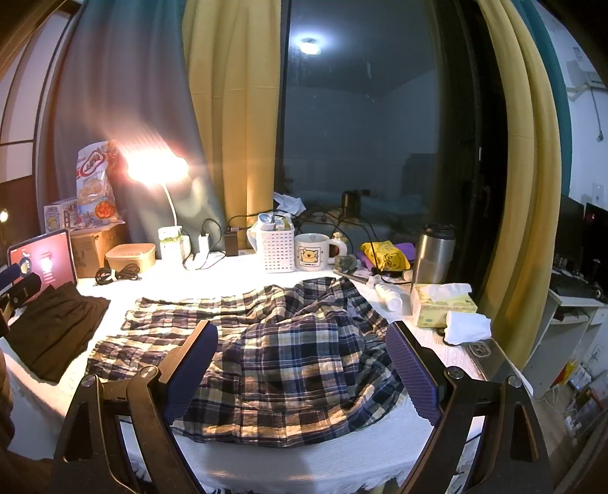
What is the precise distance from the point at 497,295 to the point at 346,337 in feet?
2.32

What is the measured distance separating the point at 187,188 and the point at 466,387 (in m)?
0.67

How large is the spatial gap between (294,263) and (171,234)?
0.36m

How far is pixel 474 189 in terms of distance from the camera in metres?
0.73

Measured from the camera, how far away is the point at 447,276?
43.7 centimetres

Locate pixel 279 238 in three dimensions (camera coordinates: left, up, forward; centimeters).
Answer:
(5.7, 5.2, 59.1)

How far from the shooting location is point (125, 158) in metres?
0.51

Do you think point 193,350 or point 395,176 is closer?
point 193,350

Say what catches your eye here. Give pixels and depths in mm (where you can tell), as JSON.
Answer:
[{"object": "phone", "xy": [490, 357], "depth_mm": 269}, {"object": "black garment", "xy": [53, 330]}]

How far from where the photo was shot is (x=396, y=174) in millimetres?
830

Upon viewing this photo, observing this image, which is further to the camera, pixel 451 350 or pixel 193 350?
pixel 451 350

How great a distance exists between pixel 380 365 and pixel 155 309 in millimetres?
435

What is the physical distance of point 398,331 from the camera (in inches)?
3.81

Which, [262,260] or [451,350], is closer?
[451,350]

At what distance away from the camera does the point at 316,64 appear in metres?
0.60

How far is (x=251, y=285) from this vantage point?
0.55m

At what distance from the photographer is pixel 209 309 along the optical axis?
0.44 metres

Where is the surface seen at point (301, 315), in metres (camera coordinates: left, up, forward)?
(0.001, -0.080, 0.325)
